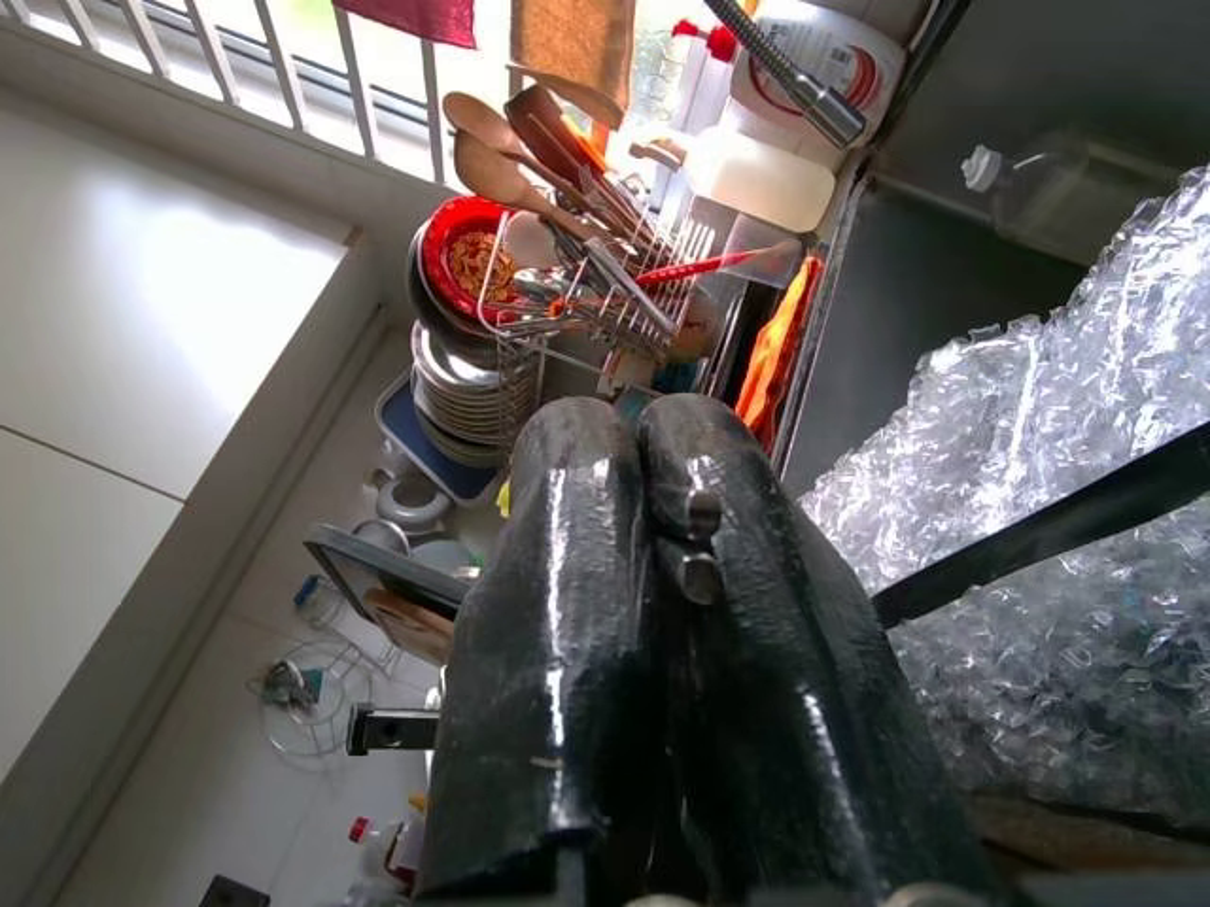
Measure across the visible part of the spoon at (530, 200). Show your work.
True size ≈ 17.1 cm
Endpoints: (454, 151), (588, 237)
Size in the image = √((588 − 454)² + (237 − 151)²) = 159 px
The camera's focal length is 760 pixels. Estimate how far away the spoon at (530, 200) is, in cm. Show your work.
Distance from the camera = focal length × true size ÷ size in the image = 760 × 17.1 ÷ 159 = 81.7 cm
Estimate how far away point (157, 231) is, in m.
1.106
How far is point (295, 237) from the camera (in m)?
1.139
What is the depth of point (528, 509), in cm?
6.8
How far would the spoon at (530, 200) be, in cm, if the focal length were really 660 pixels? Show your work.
Distance from the camera = focal length × true size ÷ size in the image = 660 × 17.1 ÷ 159 = 71.0 cm
